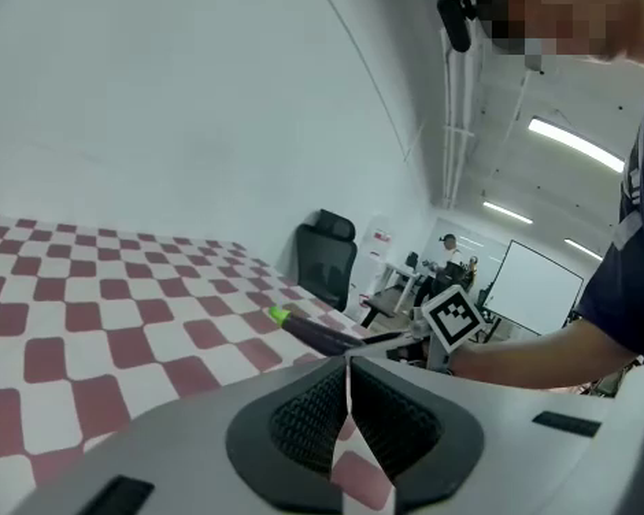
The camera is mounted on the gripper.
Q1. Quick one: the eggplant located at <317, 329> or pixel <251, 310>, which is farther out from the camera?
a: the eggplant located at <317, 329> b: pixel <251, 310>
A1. b

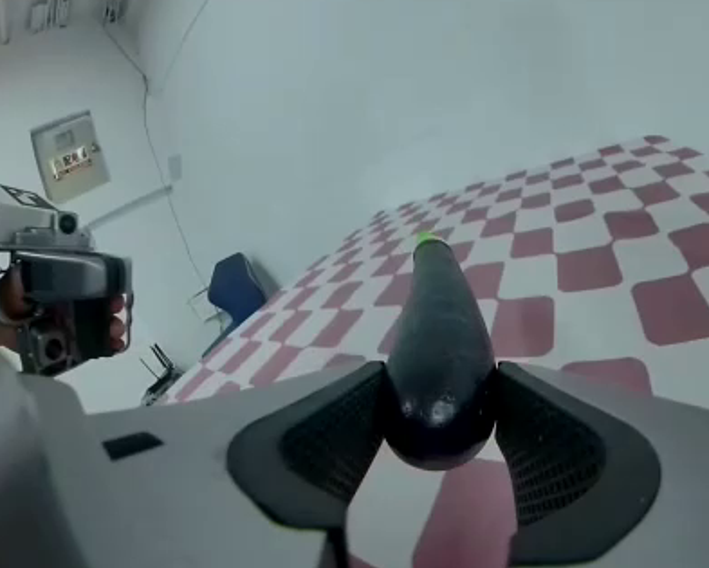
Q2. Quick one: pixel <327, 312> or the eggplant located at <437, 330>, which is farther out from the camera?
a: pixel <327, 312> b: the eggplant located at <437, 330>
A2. a

